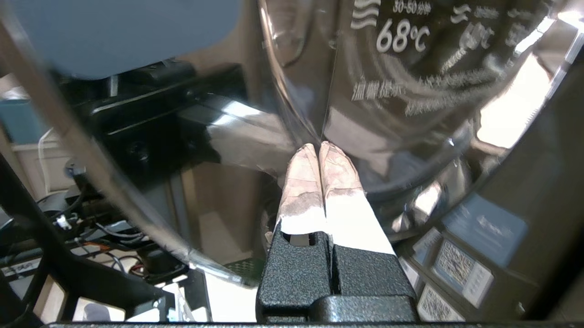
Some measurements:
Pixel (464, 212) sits 52.6 cm from the camera.
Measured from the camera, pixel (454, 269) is 57.2 cm away.
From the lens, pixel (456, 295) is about 57.8 cm away.
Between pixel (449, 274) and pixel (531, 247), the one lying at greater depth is pixel (449, 274).
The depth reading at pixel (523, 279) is 46.9 cm.
